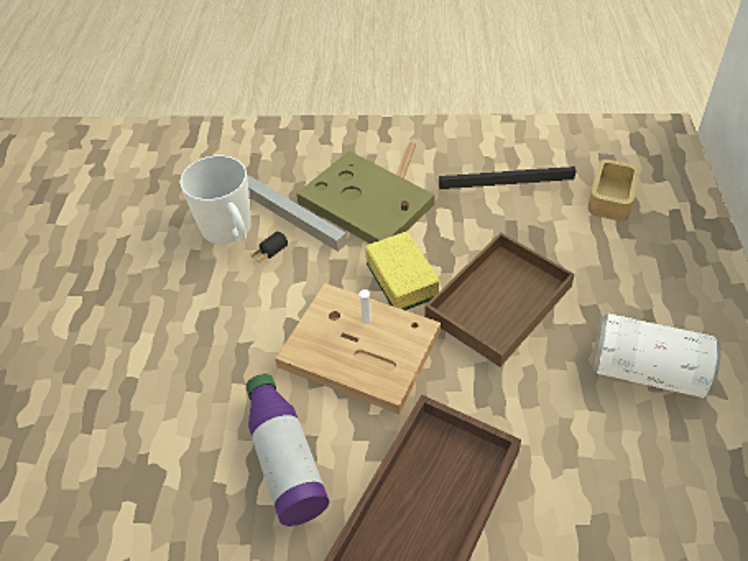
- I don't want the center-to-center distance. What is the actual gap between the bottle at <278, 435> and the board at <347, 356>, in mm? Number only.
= 27
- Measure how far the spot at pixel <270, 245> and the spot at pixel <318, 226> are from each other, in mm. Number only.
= 66
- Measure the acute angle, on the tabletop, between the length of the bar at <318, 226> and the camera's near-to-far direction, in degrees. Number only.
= 47
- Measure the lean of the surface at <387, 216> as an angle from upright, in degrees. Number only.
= 90
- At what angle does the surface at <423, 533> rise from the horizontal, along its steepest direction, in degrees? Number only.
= 0
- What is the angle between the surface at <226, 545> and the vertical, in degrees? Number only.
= 90
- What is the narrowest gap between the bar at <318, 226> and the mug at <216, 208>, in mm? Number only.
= 21
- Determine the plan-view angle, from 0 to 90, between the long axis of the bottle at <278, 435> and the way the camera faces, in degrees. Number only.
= 19
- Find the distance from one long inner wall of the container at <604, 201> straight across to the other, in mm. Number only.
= 41
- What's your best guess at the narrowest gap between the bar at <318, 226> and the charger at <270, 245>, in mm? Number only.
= 31
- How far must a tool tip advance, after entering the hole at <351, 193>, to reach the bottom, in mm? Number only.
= 5
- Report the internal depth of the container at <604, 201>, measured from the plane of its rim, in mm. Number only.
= 25
